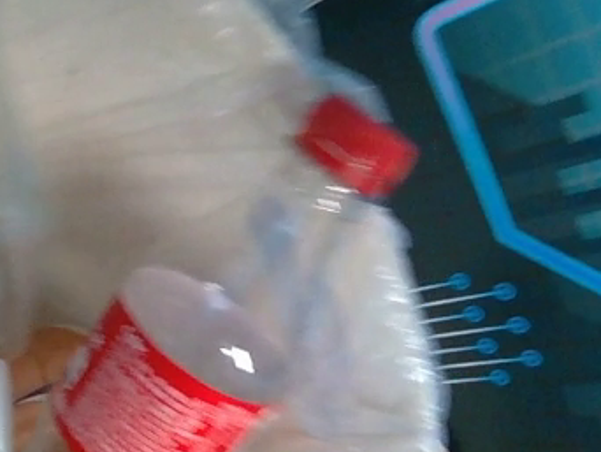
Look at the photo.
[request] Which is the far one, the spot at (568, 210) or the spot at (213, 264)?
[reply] spot at (568, 210)
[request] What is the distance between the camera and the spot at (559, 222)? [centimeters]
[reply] 61.8
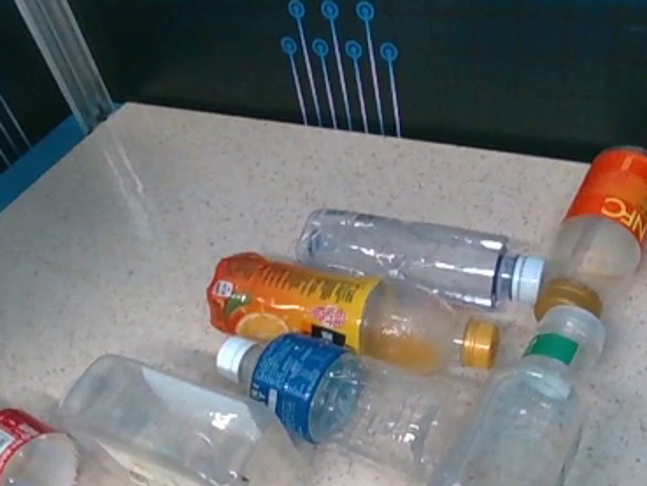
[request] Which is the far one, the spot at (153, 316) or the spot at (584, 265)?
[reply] spot at (153, 316)
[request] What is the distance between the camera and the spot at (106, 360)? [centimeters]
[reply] 42.2
